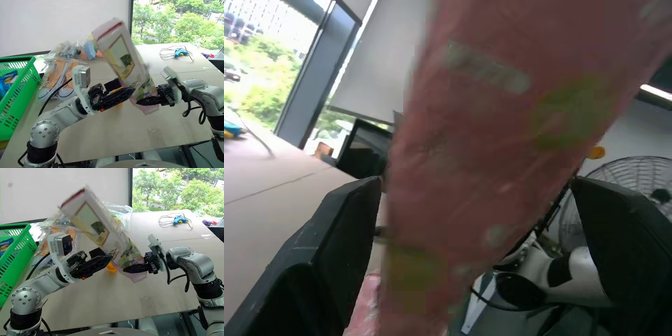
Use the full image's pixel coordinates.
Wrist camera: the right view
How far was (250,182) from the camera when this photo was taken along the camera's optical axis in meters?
0.489

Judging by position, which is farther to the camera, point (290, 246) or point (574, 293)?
point (574, 293)

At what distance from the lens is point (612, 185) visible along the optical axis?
85 mm

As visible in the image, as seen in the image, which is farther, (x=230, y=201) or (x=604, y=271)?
(x=230, y=201)

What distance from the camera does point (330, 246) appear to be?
2.49 inches

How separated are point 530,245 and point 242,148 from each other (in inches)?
24.54

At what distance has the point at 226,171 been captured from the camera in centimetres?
48.4

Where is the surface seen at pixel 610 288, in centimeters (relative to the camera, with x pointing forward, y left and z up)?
(7.8, -4.6, -3.4)

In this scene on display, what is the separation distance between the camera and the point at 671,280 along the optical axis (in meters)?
0.061

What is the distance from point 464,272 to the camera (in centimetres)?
10.4

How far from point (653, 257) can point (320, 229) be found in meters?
0.078

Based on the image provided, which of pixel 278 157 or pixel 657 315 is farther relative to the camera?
pixel 278 157

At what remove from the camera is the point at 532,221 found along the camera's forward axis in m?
0.097

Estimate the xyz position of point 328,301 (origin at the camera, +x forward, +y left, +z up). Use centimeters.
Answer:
(6.3, 2.7, -3.0)

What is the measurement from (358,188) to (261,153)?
0.674 meters

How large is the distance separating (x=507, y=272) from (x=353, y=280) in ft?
0.993

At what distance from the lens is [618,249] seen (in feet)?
0.242
